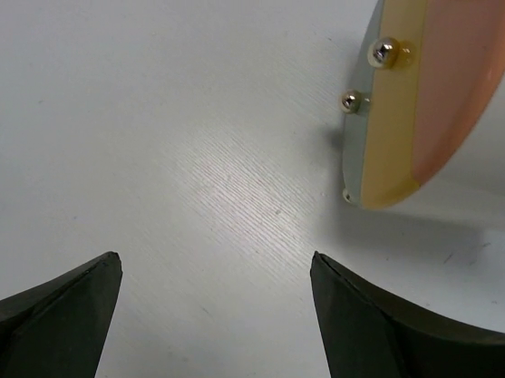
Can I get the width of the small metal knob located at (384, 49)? 22 millimeters or so.
